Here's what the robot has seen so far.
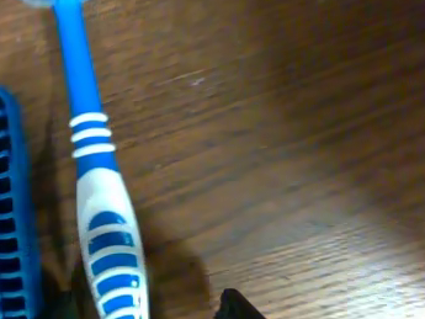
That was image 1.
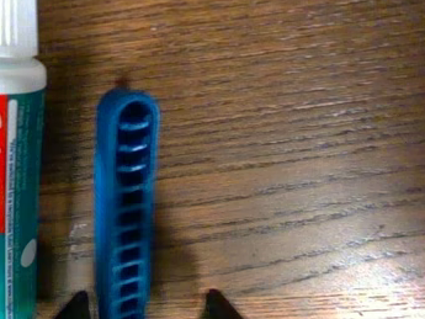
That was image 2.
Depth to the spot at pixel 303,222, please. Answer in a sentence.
It's roughly 0.099 metres from the lens.
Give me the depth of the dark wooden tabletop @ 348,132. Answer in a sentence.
Its depth is about 0.094 metres.
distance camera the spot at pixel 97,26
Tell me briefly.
Somewhere near 0.079 metres.
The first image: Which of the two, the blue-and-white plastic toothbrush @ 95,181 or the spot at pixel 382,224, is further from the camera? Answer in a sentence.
The more distant is the spot at pixel 382,224.
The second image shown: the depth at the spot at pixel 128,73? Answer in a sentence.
The spot at pixel 128,73 sits about 0.082 metres away.
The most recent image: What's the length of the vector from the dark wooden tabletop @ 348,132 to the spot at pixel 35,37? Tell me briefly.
Roughly 0.068 metres in a straight line.
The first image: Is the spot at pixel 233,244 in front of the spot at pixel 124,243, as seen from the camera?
nope
